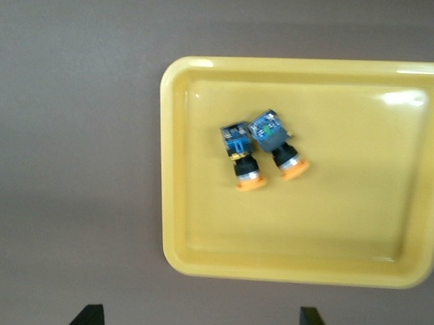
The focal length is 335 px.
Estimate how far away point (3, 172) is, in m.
0.45
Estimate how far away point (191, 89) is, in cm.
39.7
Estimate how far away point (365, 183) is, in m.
0.41
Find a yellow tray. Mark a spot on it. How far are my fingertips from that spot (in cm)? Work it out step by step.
Where the fingertips would meet: pixel (205, 314), depth ≈ 16.4 cm
Yellow tray: pixel (294, 273), depth ≈ 42.5 cm
Ahead = object depth − fingertip depth = 42.5 − 16.4 = 26.1 cm
Right of the fingertips ≈ 9.6 cm
Down from the fingertips ≈ 4.3 cm
Distance = √(ahead² + right² + down²) = √(26.1² + 9.6² + 4.3²) = 28.1 cm
